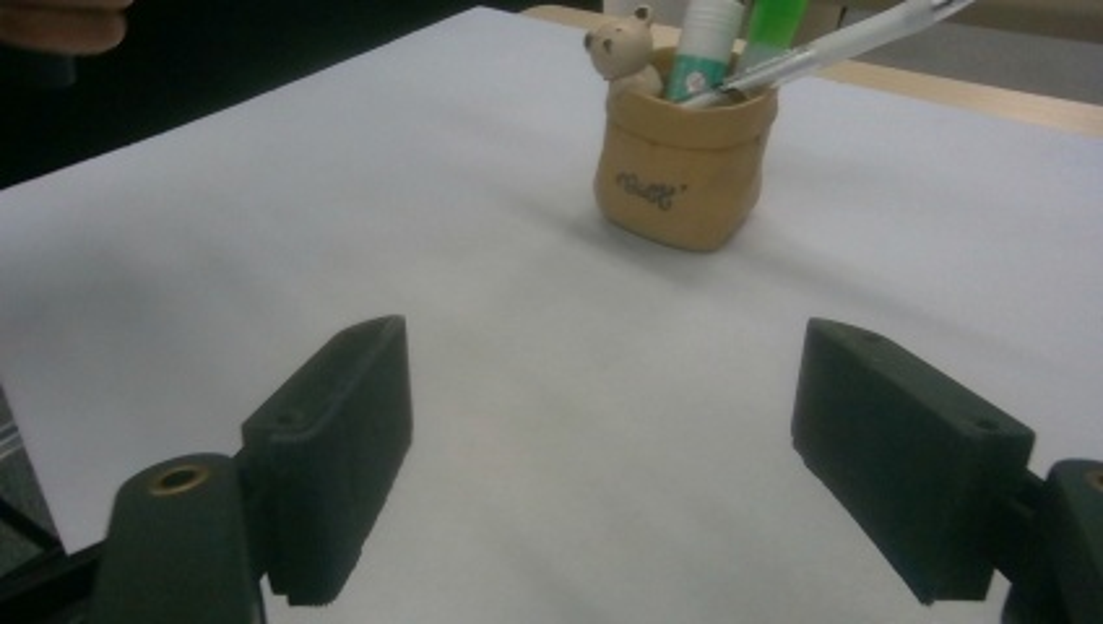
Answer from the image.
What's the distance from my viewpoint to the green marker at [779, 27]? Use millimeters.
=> 234 mm.
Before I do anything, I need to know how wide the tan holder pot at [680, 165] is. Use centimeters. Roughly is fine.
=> 8 cm.
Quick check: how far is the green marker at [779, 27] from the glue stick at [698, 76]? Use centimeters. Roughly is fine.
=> 4 cm.
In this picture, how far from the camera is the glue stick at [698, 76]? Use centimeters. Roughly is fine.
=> 26 cm.
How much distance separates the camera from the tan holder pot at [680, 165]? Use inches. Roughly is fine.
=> 10 in.
